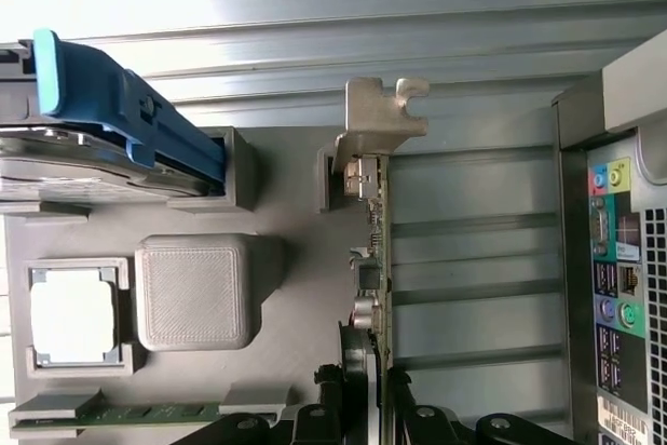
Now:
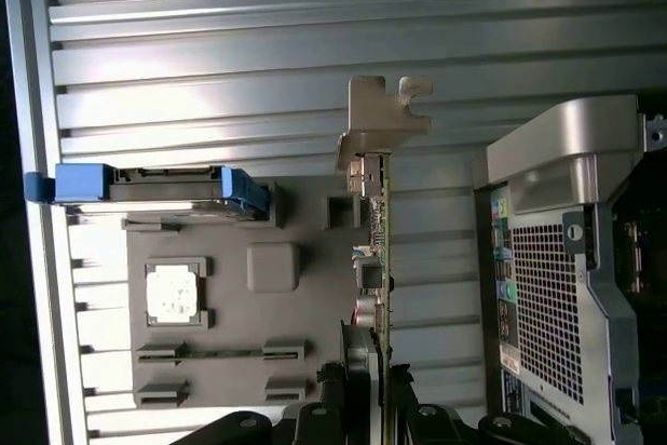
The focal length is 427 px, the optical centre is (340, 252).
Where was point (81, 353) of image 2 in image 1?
out of view
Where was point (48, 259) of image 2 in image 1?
out of view
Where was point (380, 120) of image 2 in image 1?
moved
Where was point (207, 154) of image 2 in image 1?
hidden
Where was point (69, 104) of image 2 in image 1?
out of view
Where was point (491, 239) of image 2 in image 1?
[589, 227]
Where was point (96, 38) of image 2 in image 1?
out of view
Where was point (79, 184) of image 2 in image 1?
out of view
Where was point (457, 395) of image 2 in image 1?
out of view
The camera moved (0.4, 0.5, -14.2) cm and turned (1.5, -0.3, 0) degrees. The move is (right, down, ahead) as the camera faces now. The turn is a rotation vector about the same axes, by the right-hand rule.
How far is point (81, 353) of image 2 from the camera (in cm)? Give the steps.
Same point in image 1: out of view, so can't triangulate
Depth ≈ 39.4 cm
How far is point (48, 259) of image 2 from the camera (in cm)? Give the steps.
Same point in image 1: out of view, so can't triangulate
Depth ≈ 38.8 cm
